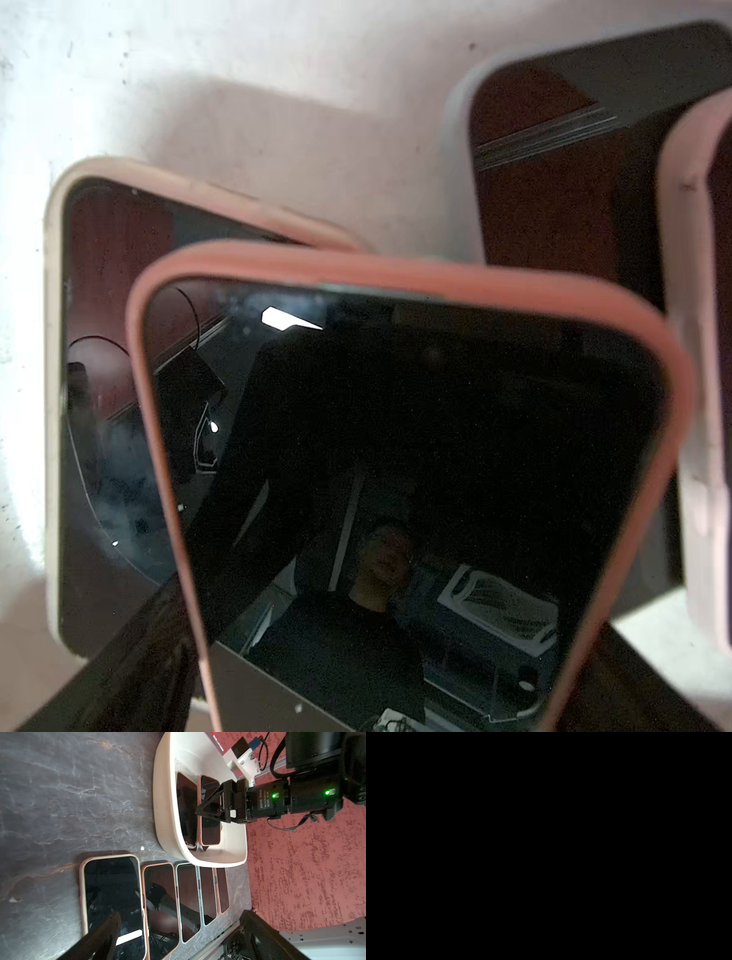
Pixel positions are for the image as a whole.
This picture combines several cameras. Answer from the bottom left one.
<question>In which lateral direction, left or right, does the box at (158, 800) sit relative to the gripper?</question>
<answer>Left.</answer>
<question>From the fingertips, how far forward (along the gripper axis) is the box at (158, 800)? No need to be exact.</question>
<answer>7 in.</answer>
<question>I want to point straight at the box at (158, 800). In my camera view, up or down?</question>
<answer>Up.</answer>
